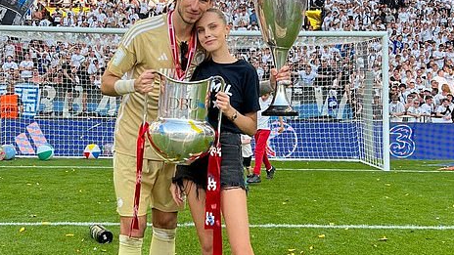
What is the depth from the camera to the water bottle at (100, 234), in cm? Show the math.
Edge pixels: (90, 227), (112, 242)
Real size parallel to the image plane ≈ 22.9 cm
Apparent size = √((112 - 90)² + (242 - 227)²) = 27 px
Focal length ≈ 610 px
Distance = focal length · real size / apparent size = 610 · 22.9 / 27 = 517.4 cm
